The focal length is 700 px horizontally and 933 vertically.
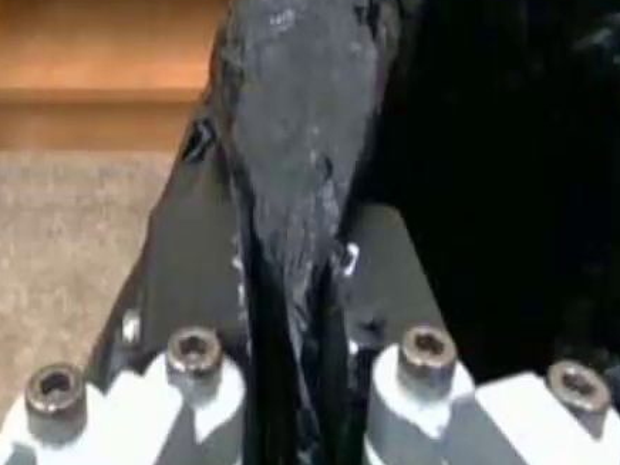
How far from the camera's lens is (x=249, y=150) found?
11.6cm

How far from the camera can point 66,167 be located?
722 millimetres

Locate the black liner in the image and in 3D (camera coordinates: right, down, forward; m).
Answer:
[316, 110], at (0.001, -0.016, 0.118)

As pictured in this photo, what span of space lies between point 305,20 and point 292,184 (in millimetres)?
27

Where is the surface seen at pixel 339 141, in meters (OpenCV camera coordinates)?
(0.004, -0.011, 0.116)

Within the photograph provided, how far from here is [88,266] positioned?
63.8cm

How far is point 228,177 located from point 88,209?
607 mm

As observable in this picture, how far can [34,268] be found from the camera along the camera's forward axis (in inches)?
24.94

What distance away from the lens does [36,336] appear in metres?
0.58

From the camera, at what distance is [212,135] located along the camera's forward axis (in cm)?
12.7

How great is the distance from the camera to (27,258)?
64.1 centimetres

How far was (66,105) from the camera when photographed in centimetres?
70.9

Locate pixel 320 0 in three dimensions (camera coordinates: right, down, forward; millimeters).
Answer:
(2, -32, 128)
